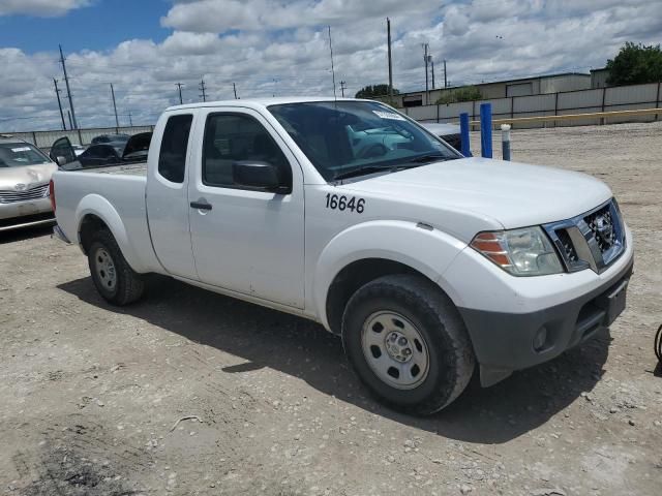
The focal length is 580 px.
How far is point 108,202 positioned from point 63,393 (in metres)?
1.90

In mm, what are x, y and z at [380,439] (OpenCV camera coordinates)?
(272, 1061, 3199)

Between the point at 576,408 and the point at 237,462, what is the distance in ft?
6.40

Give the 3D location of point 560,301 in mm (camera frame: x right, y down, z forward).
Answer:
(1118, 260, 2824)

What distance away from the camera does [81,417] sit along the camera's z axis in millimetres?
3686

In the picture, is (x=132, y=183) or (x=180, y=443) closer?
(x=180, y=443)

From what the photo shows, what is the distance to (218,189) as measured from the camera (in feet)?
13.7

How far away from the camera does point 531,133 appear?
2758 centimetres

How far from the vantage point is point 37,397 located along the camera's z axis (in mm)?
4035

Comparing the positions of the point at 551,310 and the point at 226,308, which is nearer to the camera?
the point at 551,310

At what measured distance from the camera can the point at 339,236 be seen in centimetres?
341

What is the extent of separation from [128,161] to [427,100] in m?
62.9

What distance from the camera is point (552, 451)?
2982 millimetres

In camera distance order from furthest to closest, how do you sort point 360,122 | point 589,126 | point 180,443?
point 589,126, point 360,122, point 180,443

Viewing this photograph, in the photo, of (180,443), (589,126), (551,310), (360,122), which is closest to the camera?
(551,310)

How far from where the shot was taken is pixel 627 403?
11.0ft

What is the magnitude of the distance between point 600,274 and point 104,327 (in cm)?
418

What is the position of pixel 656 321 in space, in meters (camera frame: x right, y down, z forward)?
(2.48, 0.56, 4.40)

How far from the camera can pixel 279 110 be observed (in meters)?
4.05

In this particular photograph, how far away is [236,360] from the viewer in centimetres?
436

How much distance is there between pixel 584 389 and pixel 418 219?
156 cm

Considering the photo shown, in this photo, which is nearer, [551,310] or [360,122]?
[551,310]

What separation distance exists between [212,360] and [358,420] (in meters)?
1.45
